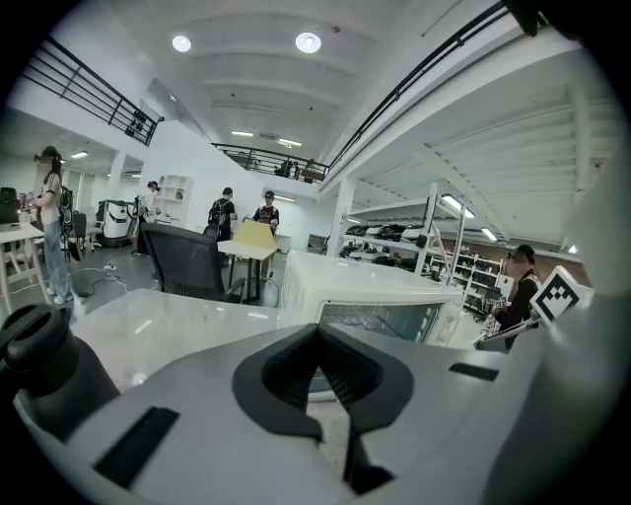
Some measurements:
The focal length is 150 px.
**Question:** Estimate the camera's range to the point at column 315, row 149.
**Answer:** The camera is 603.3 centimetres from the point at column 315, row 149.

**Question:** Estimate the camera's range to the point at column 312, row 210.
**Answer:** The camera is 523.5 centimetres from the point at column 312, row 210.

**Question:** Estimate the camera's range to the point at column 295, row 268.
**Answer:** The camera is 25.4 centimetres from the point at column 295, row 268.

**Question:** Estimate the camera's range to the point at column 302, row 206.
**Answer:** The camera is 514.8 centimetres from the point at column 302, row 206.

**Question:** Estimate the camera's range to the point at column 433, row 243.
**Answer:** The camera is 119.7 centimetres from the point at column 433, row 243.

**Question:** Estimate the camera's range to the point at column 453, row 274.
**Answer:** The camera is 117.4 centimetres from the point at column 453, row 274.

